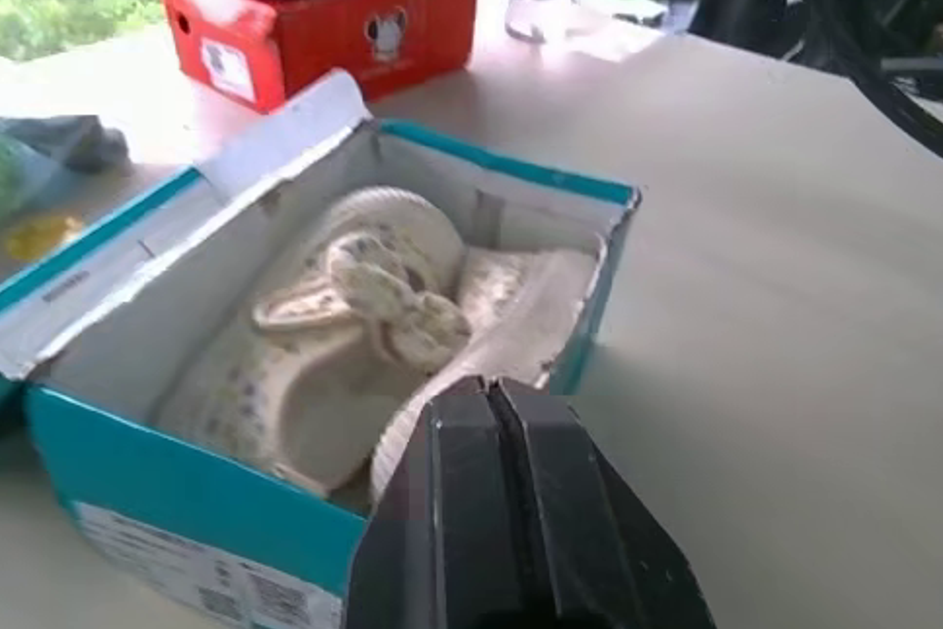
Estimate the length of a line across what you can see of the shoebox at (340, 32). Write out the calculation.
Physical size ≈ 23.6 cm
Edges: (175, 35), (473, 31)
Size in the image = sqrt((473 - 175)^2 + (35 - 31)^2) = 298 px
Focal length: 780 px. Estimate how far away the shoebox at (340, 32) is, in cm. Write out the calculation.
Distance from the camera = focal length * physical size / size in the image = 780 * 23.6 / 298 = 61.8 cm
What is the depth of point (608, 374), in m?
0.364
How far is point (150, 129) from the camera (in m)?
0.537
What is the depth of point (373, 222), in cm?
31.5
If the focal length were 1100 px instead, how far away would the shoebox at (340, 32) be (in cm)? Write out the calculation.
Distance from the camera = focal length * physical size / size in the image = 1100 * 23.6 / 298 = 87.1 cm
